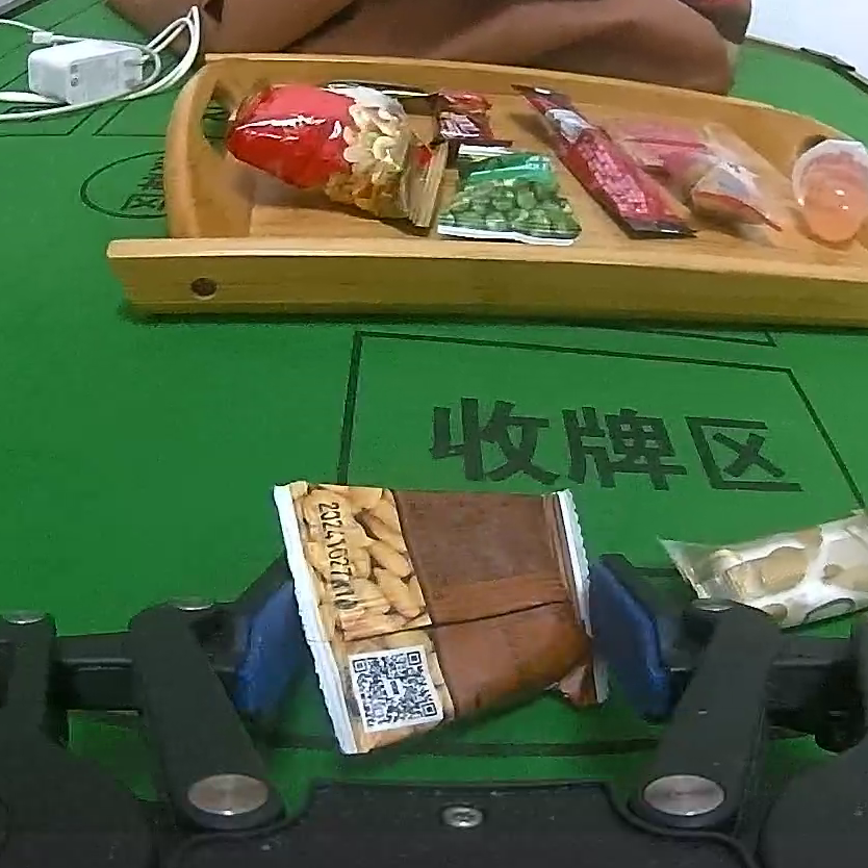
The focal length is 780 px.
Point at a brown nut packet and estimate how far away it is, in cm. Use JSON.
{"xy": [439, 606], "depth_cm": 14.0}
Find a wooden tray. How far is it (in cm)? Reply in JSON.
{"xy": [254, 244], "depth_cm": 23.6}
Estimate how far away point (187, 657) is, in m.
0.087
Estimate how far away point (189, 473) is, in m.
0.194
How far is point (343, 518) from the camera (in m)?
0.142
